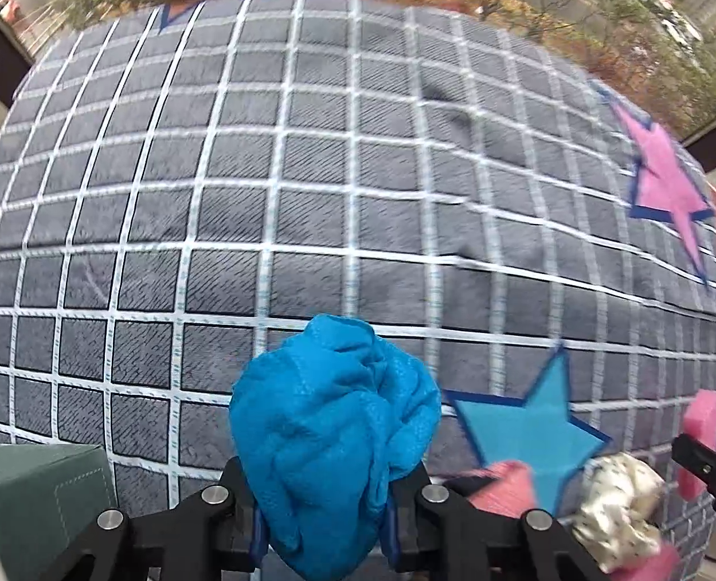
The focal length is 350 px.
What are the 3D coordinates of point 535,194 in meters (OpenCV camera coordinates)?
(0.135, -0.076, 0.238)

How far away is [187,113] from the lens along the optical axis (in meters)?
0.22

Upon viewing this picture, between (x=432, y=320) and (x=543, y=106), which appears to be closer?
(x=432, y=320)

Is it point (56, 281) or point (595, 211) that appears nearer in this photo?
point (56, 281)

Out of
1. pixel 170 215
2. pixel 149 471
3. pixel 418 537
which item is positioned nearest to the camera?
pixel 418 537

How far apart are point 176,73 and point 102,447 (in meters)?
0.30

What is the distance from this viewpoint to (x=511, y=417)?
204mm

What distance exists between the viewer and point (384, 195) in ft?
0.74

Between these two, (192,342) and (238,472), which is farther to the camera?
(192,342)

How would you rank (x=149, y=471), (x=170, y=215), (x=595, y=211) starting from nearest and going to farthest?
1. (x=149, y=471)
2. (x=170, y=215)
3. (x=595, y=211)

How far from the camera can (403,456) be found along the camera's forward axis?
0.260 ft

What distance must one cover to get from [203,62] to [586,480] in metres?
0.45

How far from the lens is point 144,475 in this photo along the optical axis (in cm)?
17.1

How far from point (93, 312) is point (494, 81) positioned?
35.6 centimetres

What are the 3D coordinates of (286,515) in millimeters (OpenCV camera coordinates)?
(-15, 50, 66)

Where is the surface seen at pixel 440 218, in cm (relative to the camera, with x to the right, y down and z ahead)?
(5.5, -4.8, 22.6)

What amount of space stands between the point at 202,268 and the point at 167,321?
3.9 cm

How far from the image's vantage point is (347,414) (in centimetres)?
7.3

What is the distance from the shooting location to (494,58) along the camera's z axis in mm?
253

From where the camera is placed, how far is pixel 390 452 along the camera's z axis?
0.08 meters

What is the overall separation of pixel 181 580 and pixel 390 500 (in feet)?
0.17

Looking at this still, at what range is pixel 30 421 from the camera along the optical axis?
0.534 ft

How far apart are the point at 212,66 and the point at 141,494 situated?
32.7 centimetres
